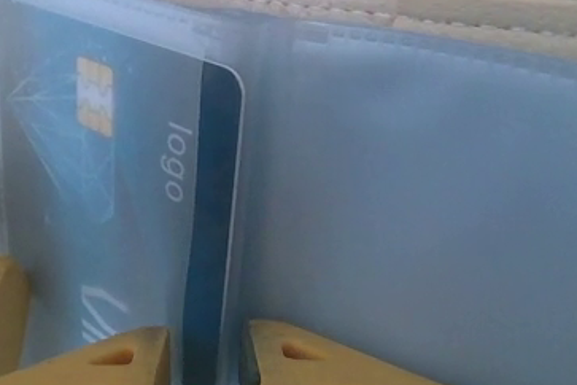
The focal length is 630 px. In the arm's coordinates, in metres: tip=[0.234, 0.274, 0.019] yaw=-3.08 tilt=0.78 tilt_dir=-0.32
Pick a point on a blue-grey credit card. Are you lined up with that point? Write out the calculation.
Blue-grey credit card: pixel (120, 128)
Spot straight below the gripper: (245, 330)
Error right in the image ≈ -0.025 m
Error up in the image ≈ 0.031 m
Image right, in the arm's axes = (cos(yaw), sin(yaw)) = (cos(-3.08), sin(-3.08)) = (-0.998, -0.062)
Image up, in the arm's axes = (-sin(yaw), cos(yaw)) = (0.062, -0.998)
Move = error right · image right + error up · image up = -0.025 · (-0.998, -0.062) + 0.031 · (0.062, -0.998) = (0.027, -0.029) m
New position = tip + move = (0.234, 0.274) + (0.027, -0.029) = (0.261, 0.245) m
Length of the move = √(0.027² + (-0.029)²) = 0.040 m
Lined up (within 0.02 m)? 0.040 ≥ 0.02, so no
